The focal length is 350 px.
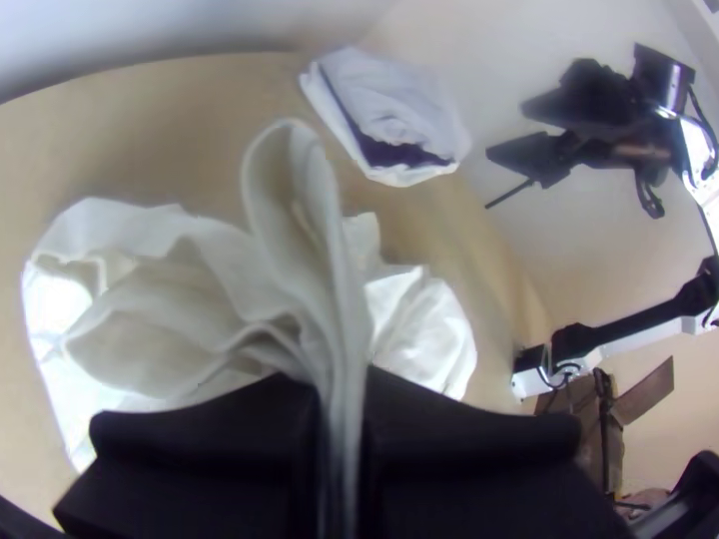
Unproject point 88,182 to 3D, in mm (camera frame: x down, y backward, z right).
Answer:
(-75, -214, -222)

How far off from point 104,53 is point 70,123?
12.38 inches

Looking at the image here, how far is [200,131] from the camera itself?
1.016 feet

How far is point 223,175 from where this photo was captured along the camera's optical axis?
309mm

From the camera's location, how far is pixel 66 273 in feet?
0.554

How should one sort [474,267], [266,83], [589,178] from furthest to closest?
[589,178]
[474,267]
[266,83]

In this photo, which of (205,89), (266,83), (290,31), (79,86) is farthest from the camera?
(290,31)

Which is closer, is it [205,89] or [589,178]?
[205,89]

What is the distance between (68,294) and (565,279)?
5.729ft

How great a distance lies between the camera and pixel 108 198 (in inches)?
8.78

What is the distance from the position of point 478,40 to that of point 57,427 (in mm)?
1521

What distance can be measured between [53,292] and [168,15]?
0.525 m

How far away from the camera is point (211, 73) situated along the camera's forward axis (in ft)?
1.151

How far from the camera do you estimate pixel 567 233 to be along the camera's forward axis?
4.364 ft

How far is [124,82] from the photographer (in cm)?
26.5

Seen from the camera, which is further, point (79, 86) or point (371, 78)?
point (371, 78)

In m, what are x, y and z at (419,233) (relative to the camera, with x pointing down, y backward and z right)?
(-0.052, -0.491, 0.087)

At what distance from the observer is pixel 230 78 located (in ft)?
1.210

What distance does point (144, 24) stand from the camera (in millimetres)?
380

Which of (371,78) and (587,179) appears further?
(587,179)

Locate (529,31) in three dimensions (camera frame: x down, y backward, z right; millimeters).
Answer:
(-920, -979, 681)

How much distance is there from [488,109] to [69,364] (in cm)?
160.7

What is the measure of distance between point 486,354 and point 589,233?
118.4 cm
